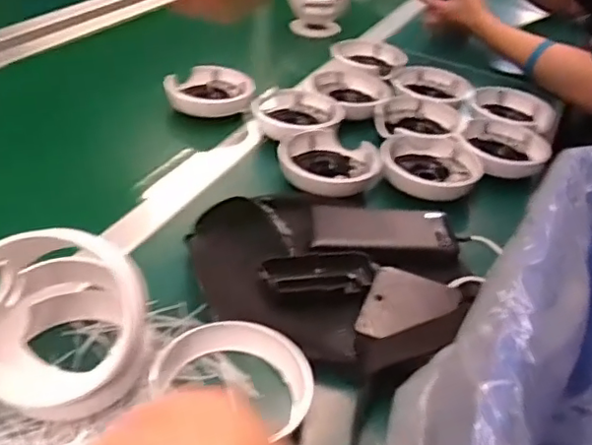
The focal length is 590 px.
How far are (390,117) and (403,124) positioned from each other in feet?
0.090

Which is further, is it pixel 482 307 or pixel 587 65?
pixel 587 65

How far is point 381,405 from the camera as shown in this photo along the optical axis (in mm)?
452

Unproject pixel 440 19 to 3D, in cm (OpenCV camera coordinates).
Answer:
(28.9, -40.6, 117.1)

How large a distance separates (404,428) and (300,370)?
9.0 centimetres

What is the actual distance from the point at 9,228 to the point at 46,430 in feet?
3.039

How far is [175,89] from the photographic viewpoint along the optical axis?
32.54 inches

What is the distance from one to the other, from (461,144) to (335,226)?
213mm

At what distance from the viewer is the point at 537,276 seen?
1.383ft

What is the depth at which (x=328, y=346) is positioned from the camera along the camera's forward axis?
507mm

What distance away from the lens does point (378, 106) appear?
2.637 feet

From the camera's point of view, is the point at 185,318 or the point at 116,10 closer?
the point at 185,318

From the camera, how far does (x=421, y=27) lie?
1200 millimetres

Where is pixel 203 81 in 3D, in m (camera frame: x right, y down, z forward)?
(-0.136, -0.208, 0.866)

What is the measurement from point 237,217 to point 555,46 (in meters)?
0.724

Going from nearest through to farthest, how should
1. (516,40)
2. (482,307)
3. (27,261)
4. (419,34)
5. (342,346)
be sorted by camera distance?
(482,307)
(27,261)
(342,346)
(516,40)
(419,34)

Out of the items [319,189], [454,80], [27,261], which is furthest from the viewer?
[454,80]

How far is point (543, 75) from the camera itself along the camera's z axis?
41.40 inches

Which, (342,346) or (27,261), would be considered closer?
(27,261)

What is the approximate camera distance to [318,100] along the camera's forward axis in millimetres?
819

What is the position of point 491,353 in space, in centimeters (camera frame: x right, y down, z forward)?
(12.2, 8.2, 37.0)

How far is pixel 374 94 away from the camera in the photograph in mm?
869

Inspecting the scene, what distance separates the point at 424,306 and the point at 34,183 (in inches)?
40.99
